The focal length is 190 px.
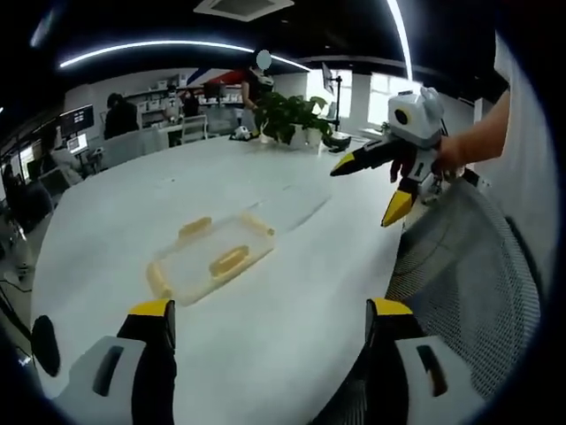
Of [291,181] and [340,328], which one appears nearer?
[340,328]

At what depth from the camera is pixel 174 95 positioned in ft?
11.219

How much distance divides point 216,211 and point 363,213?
31.0 centimetres

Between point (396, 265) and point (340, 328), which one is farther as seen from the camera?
point (396, 265)

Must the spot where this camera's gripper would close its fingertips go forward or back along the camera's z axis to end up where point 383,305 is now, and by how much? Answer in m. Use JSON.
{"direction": "back", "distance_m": 0.033}

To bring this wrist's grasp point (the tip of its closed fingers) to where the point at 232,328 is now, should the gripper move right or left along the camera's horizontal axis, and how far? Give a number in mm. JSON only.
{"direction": "left", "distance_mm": 47}

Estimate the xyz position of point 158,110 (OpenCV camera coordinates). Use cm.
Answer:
(-290.8, -251.8, 333.1)

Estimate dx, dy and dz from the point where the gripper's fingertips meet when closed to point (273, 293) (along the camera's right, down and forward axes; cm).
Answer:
(-0.4, 4.6, 9.0)

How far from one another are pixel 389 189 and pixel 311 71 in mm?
5671

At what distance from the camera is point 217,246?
0.278 meters

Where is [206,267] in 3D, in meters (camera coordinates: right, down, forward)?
(-0.101, 0.074, 0.240)

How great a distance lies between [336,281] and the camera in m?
0.231

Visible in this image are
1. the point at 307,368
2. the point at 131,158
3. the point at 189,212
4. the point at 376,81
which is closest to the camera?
the point at 307,368

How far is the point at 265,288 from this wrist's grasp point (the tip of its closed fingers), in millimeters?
106

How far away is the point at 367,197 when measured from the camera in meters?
0.453

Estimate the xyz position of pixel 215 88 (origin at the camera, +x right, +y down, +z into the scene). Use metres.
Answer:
(-1.283, -2.531, 3.020)

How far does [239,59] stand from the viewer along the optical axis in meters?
3.523

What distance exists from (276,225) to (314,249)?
85 millimetres

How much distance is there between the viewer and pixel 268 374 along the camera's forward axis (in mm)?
128

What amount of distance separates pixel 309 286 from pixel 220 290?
111mm

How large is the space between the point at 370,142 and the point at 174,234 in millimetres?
367

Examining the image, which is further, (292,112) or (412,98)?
(292,112)

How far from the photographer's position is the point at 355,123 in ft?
14.543

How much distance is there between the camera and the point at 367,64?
339.0 centimetres

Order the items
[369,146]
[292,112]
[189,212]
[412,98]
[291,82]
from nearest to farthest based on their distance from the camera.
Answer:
[412,98] < [369,146] < [189,212] < [292,112] < [291,82]

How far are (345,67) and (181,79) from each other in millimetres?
4437

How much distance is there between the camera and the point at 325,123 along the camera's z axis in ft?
2.501
